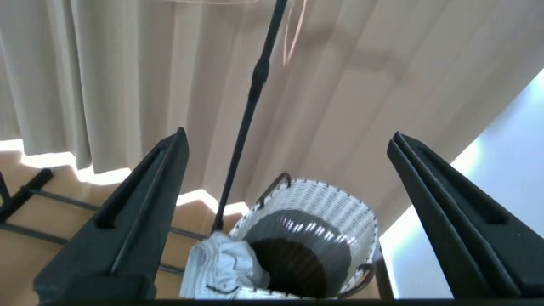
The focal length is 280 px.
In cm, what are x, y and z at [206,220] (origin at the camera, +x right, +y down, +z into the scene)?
(-26.0, 26.6, 110.8)

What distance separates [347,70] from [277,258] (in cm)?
70.0

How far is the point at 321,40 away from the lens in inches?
31.45

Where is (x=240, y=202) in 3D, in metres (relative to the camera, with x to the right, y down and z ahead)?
(-0.139, 0.219, 1.251)

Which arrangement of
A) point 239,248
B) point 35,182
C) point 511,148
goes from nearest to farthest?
1. point 239,248
2. point 511,148
3. point 35,182

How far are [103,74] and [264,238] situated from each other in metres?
0.77

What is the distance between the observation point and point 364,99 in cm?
93.0

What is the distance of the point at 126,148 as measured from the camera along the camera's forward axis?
1077mm

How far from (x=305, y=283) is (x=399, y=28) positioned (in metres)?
0.89

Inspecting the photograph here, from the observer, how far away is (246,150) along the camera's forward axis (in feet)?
3.50

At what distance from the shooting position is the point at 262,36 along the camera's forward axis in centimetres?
78.7

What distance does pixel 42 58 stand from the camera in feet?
2.70

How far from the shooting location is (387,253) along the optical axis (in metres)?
1.17

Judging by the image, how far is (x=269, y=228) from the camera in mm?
1007

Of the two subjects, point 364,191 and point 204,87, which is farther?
point 364,191

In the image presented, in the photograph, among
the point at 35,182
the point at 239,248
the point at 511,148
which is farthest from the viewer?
the point at 35,182

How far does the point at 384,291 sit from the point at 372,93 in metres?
0.78

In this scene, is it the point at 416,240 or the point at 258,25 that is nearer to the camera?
the point at 258,25

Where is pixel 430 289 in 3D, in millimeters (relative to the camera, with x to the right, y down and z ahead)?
(543, 462, 934)

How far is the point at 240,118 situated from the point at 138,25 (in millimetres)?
407

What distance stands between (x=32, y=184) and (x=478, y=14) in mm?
1574

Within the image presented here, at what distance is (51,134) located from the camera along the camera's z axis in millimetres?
1009
